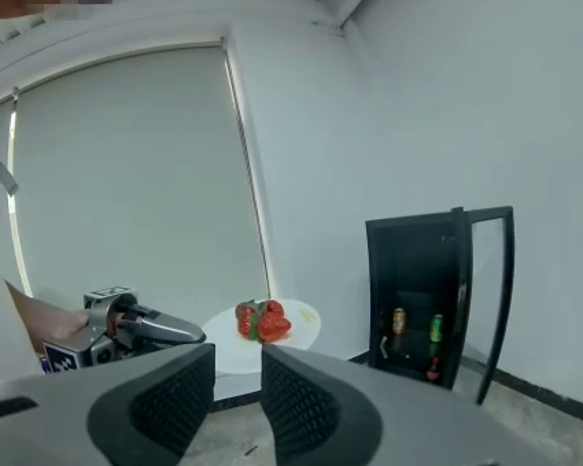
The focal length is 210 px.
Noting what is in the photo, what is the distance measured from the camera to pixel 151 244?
0.764 meters

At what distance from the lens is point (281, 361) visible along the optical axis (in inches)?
3.36

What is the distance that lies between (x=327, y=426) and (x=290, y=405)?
2.8 centimetres

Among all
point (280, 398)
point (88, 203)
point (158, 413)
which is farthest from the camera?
point (88, 203)

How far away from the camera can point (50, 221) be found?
51.2cm

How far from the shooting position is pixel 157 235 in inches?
30.70

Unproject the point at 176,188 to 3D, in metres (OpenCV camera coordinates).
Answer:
(-0.510, -0.211, 0.831)

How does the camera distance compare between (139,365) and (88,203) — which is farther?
(88,203)

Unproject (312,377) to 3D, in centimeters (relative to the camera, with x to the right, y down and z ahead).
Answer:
(1.0, 5.5, 7.1)

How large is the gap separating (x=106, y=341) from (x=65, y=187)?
92.1 centimetres

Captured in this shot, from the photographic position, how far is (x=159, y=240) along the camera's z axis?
0.785 meters

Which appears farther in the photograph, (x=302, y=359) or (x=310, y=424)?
(x=302, y=359)

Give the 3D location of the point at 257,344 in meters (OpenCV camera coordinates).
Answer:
(-0.037, 0.133, 0.224)

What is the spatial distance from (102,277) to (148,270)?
8.44 inches

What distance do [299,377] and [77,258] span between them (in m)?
1.027

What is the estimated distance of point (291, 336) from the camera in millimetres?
227

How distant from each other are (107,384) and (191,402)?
43mm

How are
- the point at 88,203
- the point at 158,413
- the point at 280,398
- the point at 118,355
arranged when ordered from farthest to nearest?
the point at 88,203 > the point at 118,355 > the point at 280,398 > the point at 158,413

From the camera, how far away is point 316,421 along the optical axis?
2.38 inches

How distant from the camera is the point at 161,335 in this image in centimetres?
18.9

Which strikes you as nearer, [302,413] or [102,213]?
[302,413]

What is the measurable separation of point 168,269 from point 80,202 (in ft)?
1.644

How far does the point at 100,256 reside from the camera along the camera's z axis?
63.8cm
